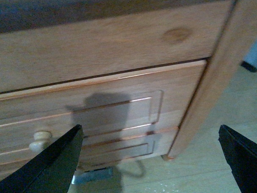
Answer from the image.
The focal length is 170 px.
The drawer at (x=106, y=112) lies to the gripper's left.
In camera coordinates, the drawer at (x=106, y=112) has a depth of 19.8 cm.
